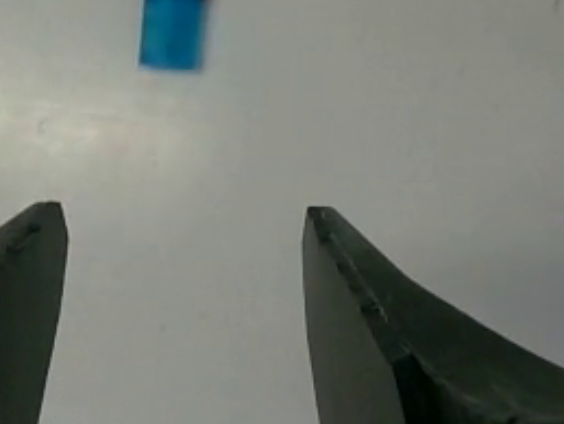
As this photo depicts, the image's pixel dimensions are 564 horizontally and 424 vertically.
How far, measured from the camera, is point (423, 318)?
97mm

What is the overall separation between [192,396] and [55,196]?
11.0 cm

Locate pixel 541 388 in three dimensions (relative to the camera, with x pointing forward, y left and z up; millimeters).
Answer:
(76, -22, -15)

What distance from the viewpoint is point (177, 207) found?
1.283 ft

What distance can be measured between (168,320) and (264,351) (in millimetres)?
45

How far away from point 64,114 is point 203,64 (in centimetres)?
6.9

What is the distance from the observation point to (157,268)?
0.39 m

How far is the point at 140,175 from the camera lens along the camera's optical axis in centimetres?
39.1

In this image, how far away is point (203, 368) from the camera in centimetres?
39.3

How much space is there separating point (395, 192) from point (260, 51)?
88 mm

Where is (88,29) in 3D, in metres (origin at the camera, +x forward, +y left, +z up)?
(0.389, 0.091, 0.086)

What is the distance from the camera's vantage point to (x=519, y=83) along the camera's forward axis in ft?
1.27

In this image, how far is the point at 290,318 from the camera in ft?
1.28

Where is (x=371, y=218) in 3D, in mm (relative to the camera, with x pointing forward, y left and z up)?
(389, -39, -2)

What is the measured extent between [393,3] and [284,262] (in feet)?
0.42

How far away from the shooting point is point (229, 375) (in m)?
0.39

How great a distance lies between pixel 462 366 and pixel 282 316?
31.1 cm

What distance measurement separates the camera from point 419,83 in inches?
15.22
